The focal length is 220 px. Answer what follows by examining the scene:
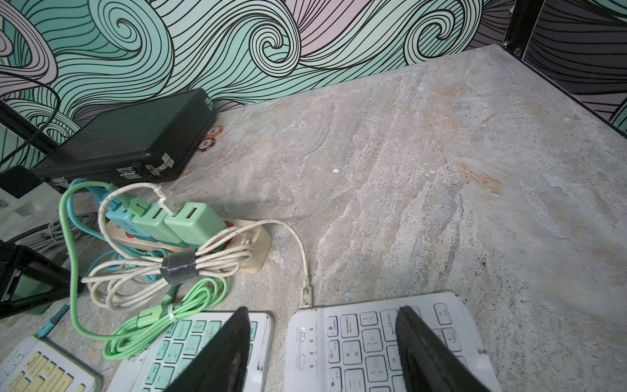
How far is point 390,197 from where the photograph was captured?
26.8cm

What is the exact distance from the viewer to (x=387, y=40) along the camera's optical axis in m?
0.469

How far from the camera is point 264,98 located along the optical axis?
1.826 ft

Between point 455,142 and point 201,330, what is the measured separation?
36.6 cm

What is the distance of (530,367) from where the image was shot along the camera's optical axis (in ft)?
0.498

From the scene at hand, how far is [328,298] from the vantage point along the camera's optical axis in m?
0.210

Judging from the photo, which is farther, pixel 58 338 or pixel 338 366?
pixel 58 338

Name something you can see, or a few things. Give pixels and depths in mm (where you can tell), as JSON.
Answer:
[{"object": "white keyboard", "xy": [372, 349], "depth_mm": 175}, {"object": "white cable", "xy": [301, 251]}]

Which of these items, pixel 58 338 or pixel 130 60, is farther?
pixel 130 60

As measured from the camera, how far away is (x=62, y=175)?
15.90 inches

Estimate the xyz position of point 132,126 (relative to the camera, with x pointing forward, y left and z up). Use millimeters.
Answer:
(429, 365, 123)

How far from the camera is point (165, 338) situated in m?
0.216

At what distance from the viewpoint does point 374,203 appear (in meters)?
0.268

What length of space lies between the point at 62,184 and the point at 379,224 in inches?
23.24

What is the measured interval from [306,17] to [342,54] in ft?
0.323

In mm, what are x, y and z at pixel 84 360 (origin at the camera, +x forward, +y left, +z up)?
(225, 240, -159)

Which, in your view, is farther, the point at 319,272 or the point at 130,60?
the point at 130,60

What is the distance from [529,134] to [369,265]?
266 mm
